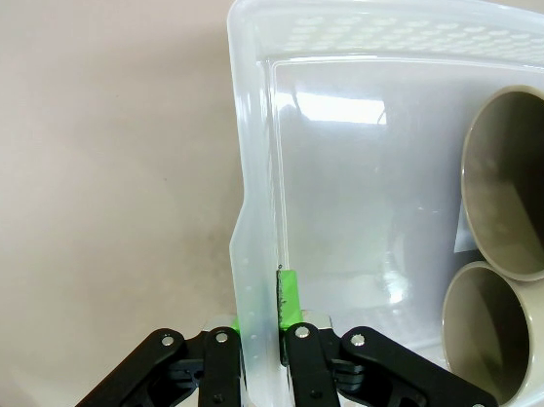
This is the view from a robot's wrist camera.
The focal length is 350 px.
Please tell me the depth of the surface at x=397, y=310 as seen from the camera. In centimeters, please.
20.1 centimeters
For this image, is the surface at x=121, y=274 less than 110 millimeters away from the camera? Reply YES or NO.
NO
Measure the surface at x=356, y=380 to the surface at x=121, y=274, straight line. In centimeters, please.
16.4 centimeters
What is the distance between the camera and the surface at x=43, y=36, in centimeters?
16.0 centimeters
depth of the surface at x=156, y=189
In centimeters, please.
19.0 centimeters
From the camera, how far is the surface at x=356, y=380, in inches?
3.8 inches
